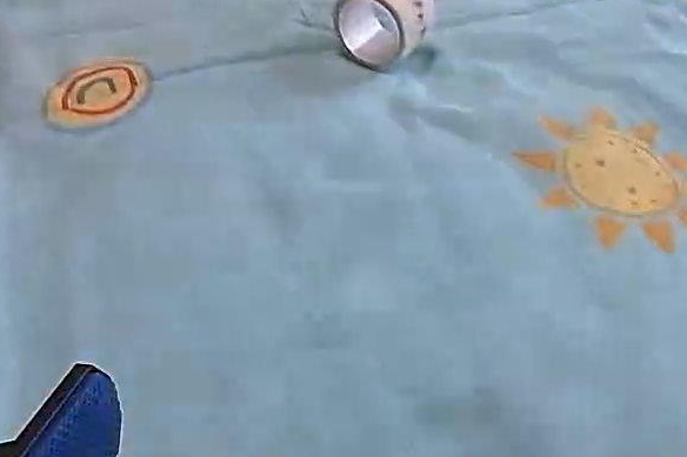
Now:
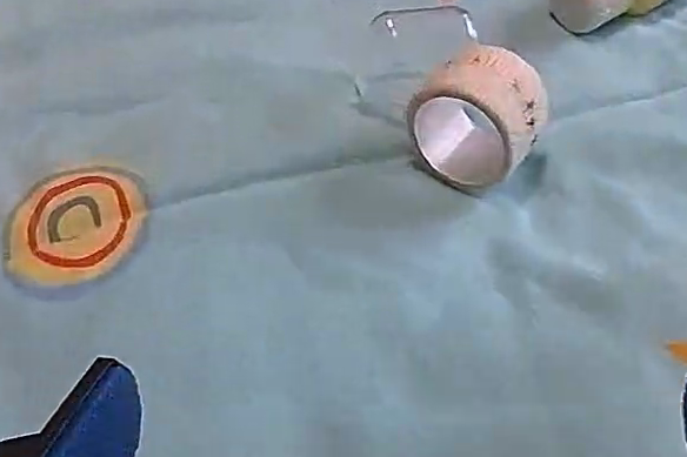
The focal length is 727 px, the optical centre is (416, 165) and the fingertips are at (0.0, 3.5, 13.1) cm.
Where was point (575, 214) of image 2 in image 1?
[457, 82]
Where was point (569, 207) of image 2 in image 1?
[453, 78]
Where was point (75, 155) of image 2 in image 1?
[95, 55]
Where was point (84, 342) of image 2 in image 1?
[105, 158]
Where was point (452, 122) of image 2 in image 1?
[365, 22]
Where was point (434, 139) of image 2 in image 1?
[353, 33]
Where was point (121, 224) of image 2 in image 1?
[131, 90]
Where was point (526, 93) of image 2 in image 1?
out of view
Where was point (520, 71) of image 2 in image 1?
out of view
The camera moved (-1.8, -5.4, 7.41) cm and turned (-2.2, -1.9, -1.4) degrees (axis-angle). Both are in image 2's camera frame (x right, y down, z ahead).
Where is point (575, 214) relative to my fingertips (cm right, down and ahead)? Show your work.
In image 1: (457, 82)
Lens distortion: small
Corrected for the turn = (457, 82) rotated by (2.2, 1.9, 1.4) degrees = (484, 55)
Shift in y = 55 - 214 = -159 px
Pixels from centre = 55 - 165 = -110 px
Depth = (focal length * move down - pixels from centre * move ahead) / shift = (727 * (-5.4) - (-110) * 7.41) / (-159) = (-3925.8 - (-815.1)) / (-159) = -3110.7 / (-159) = 19.6 cm
Right of the camera = (x - centre x) * depth / focal length = (575 - 416) * 19.6 / 727 = 4.3 cm
Down from the camera = (y - centre y) * depth / focal length = (214 - 165) * 19.6 / 727 = 1.3 cm
From the fingertips = (right, down, depth) - fingertips = (4.3, 1.3, 19.6) - (0.0, 3.5, 13.1) = (4.3, -2.2, 6.5) cm
Would closing now pinch that exact spot? no
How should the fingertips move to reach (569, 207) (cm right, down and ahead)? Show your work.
In image 1: (453, 78)
Lens distortion: small
Corrected for the turn = (453, 78) rotated by (2.2, 1.9, 1.4) degrees = (480, 51)
Shift in y = 51 - 207 = -156 px
Pixels from centre = 51 - 165 = -114 px
Depth = (focal length * move down - pixels from centre * move ahead) / shift = (727 * (-5.4) - (-114) * 7.41) / (-156) = (-3925.8 - (-844.74)) / (-156) = -3081.06 / (-156) = 19.8 cm
Right of the camera = (x - centre x) * depth / focal length = (569 - 416) * 19.8 / 727 = 4.2 cm
Down from the camera = (y - centre y) * depth / focal length = (207 - 165) * 19.8 / 727 = 1.1 cm
From the fingertips = (right, down, depth) - fingertips = (4.2, 1.1, 19.8) - (0.0, 3.5, 13.1) = (4.2, -2.4, 6.7) cm
Would closing now pinch that exact spot? no
